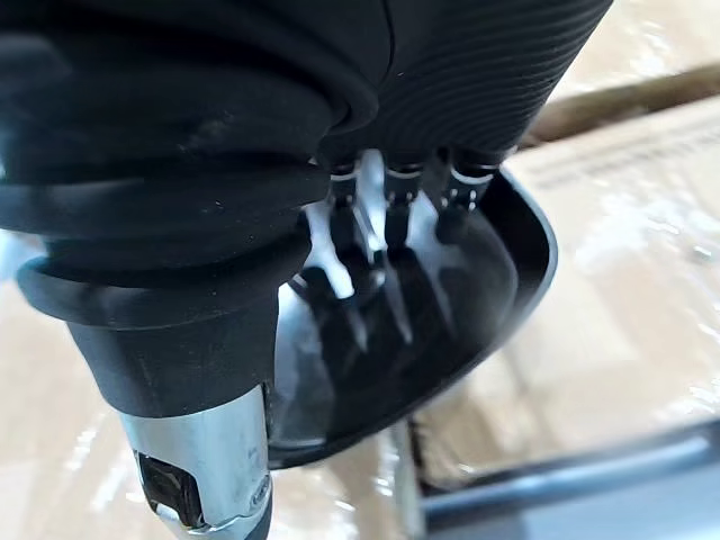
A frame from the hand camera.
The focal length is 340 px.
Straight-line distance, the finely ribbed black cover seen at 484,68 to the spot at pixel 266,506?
A string stretched from the finely ribbed black cover seen at 484,68 to the spot at pixel 266,506 would measure 103 mm.

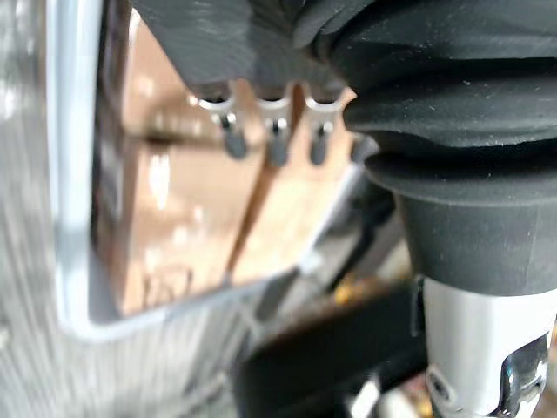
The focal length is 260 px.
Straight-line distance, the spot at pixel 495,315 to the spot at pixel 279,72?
A string stretched from the spot at pixel 495,315 to the spot at pixel 279,72 would measure 100 mm.

